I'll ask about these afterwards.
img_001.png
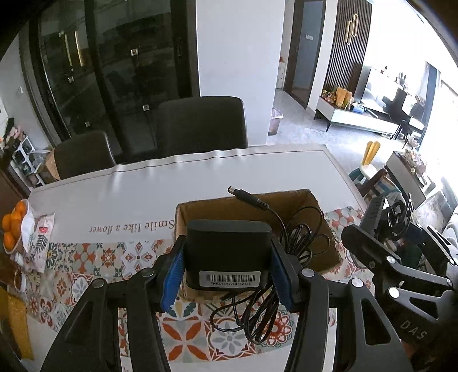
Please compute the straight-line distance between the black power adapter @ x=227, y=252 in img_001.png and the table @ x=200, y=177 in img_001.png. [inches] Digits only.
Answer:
16.9
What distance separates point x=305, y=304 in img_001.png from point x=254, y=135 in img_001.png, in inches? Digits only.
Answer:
64.0
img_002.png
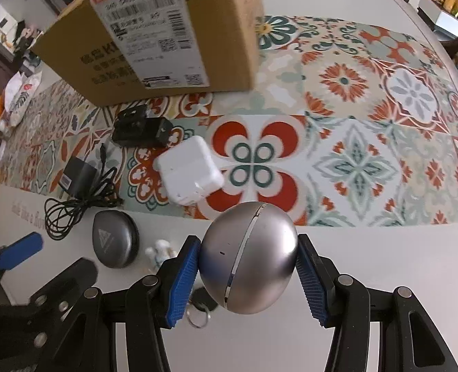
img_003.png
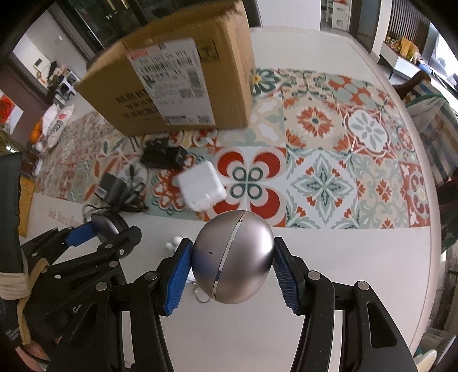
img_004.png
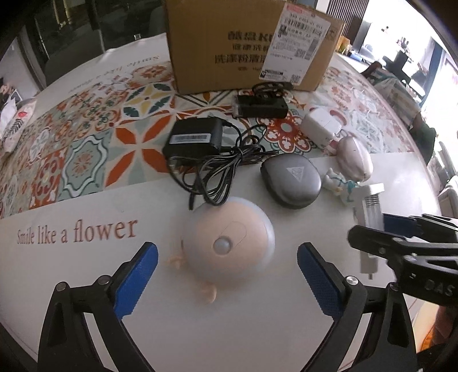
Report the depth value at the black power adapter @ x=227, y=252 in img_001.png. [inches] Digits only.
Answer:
3.9
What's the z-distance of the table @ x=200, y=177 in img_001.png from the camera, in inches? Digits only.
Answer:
20.2
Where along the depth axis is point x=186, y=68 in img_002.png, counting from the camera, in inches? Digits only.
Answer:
6.8
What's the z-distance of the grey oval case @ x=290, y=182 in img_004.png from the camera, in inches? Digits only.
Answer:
5.7
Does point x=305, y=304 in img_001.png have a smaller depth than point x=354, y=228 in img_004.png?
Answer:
Yep
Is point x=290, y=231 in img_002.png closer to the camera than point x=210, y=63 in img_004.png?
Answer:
Yep
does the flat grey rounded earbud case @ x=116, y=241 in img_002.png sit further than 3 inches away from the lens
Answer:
Yep
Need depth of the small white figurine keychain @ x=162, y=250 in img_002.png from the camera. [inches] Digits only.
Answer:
6.4
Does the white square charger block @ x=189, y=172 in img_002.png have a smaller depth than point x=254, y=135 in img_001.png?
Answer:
Yep
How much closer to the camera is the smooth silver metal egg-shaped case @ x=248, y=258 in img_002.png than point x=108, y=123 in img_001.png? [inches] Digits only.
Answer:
45.1
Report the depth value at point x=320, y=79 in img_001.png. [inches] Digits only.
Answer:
73.0
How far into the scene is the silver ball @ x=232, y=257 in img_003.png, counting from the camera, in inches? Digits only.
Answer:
3.7
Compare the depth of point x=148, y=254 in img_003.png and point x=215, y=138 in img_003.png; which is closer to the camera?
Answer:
point x=148, y=254 in img_003.png
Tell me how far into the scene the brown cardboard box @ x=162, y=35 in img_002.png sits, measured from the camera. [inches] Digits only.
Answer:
5.2
